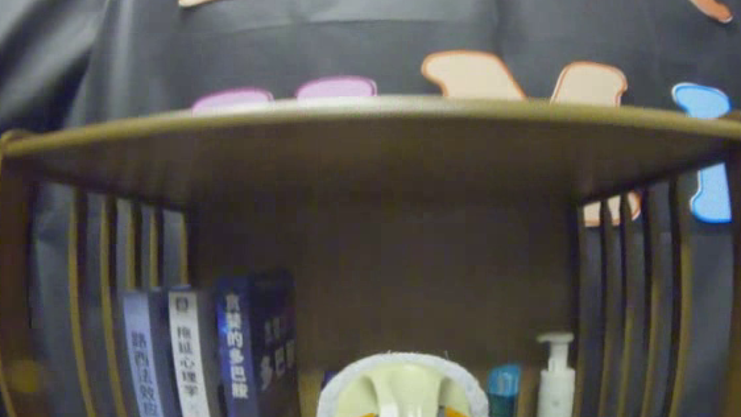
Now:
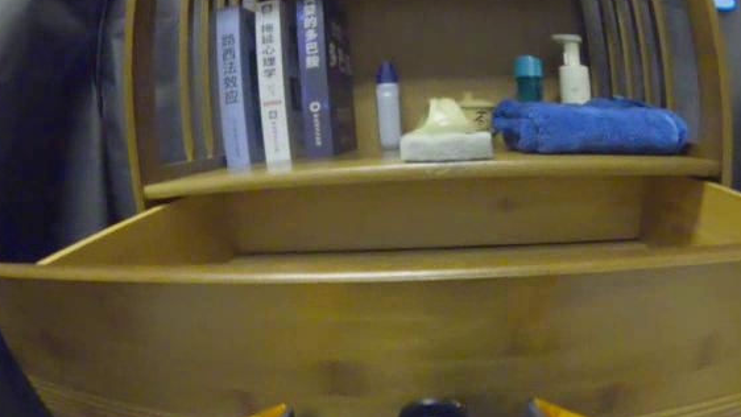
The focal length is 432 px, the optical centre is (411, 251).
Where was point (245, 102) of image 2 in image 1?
[166, 415]
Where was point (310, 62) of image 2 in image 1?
[236, 390]
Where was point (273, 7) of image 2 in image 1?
[190, 303]
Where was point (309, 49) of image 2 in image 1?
[234, 374]
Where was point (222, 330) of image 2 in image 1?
out of view
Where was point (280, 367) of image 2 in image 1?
out of view
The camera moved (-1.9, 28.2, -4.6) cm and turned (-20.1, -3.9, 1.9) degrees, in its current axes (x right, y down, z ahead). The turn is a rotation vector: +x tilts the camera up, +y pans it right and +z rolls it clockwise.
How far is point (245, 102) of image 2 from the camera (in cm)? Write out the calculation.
Match in image 1: (166, 415)
Lens distortion: too large to triangulate
Depth by eye ≈ 48.3 cm
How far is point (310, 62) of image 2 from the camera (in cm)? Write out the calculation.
Match in image 1: (236, 390)
Lens distortion: too large to triangulate
Depth by eye ≈ 47.2 cm
